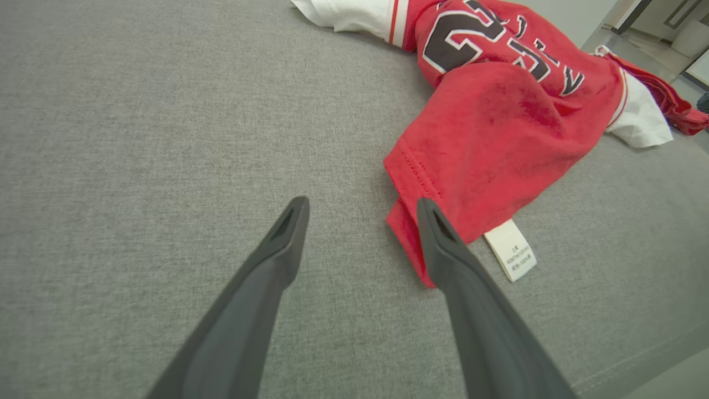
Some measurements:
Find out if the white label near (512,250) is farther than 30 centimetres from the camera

No.

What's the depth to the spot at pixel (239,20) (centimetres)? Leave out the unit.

24.7

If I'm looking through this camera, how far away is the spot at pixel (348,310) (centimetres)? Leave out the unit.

12.5

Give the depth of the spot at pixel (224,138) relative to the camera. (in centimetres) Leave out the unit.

15.8

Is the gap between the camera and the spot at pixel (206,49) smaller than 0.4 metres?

Yes.

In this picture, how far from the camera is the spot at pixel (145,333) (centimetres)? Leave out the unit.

10.2

